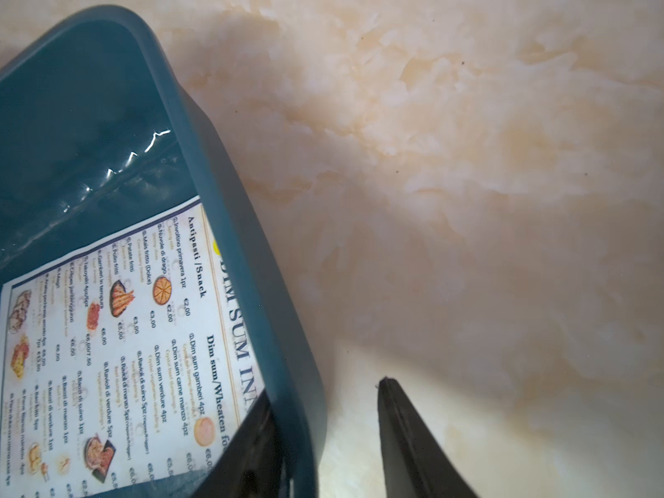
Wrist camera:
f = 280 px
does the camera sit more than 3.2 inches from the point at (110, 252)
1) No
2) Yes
2)
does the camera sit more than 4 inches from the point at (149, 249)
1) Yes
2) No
1)
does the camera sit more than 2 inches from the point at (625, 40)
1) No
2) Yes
2)
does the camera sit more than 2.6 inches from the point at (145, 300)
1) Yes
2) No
1)
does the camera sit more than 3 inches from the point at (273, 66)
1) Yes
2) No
1)
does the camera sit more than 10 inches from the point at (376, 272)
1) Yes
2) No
2)
